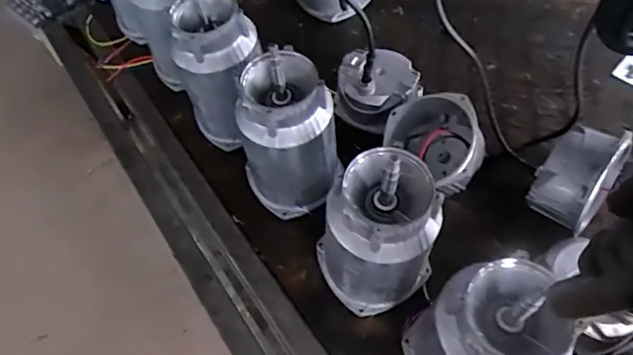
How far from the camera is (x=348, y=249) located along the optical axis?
0.499 m

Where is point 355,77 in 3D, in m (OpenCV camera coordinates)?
(0.059, -0.152, 0.744)

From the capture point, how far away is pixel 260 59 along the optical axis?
0.573 m

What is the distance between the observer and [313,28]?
92.8 cm

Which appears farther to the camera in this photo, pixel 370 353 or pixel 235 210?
pixel 235 210

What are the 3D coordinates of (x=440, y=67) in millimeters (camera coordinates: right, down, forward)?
(213, -190, 841)

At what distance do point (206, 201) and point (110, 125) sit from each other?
21.4cm

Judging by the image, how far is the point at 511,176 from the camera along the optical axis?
2.399 ft

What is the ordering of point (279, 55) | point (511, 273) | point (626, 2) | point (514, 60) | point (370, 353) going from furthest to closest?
1. point (514, 60)
2. point (370, 353)
3. point (279, 55)
4. point (511, 273)
5. point (626, 2)

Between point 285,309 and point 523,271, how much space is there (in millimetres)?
318

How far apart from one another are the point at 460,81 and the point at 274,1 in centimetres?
43.2

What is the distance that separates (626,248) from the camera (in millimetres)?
232

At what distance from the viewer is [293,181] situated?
646 millimetres

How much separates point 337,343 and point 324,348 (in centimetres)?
1.6

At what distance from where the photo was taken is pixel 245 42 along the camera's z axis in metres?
0.654

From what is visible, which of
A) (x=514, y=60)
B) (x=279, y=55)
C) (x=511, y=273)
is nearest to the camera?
(x=511, y=273)

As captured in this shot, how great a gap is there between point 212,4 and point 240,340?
43.8 centimetres

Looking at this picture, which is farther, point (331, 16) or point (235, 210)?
point (331, 16)

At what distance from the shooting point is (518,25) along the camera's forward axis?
89.6 centimetres

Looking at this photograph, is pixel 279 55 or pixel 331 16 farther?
pixel 331 16

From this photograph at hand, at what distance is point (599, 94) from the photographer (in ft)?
2.609

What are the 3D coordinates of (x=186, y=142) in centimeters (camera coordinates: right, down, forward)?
(-20.6, -5.6, 77.8)

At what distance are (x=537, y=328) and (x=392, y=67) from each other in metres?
0.453
